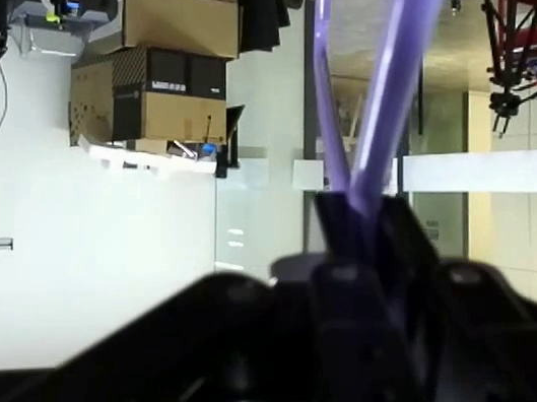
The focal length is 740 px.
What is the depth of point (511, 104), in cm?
293.3
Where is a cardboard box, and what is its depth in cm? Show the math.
Position in the image: (146, 88)
Edge pixels: (146, 47), (148, 139)
Span in the image = √((148 - 146)² + (139 - 47)²) = 92 px
Real span ≈ 45.2 cm
Depth = focal length · real span / span in the image = 740 · 45.2 / 92 = 363.6 cm
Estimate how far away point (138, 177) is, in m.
4.391
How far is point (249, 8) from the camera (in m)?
4.221
